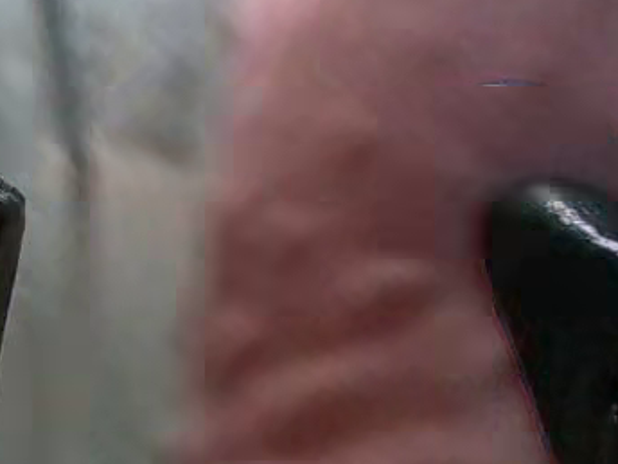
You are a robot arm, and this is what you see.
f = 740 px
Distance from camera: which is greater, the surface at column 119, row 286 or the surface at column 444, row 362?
Probably the surface at column 119, row 286.
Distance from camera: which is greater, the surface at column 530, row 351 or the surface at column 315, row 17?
Probably the surface at column 315, row 17.
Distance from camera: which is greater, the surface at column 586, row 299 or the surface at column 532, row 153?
Probably the surface at column 532, row 153.
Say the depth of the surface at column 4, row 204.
It's 9.1 cm away.
